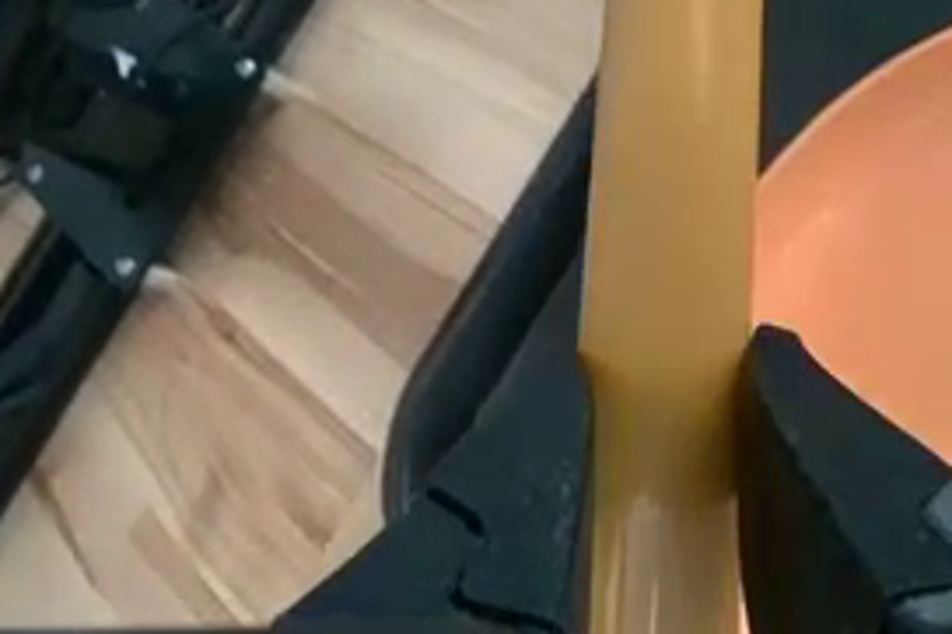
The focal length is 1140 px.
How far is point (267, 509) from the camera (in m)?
0.456
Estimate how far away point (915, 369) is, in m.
0.331
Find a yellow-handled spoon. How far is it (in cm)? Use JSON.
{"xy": [680, 47], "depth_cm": 9.8}
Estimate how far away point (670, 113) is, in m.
0.099
